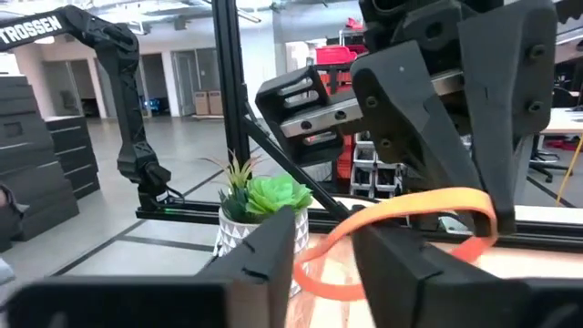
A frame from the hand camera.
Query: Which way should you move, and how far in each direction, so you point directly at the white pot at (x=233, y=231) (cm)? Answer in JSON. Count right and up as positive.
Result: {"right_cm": -8.9, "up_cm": -16.1}
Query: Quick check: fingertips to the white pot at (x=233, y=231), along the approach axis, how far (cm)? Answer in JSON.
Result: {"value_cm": 23.6}
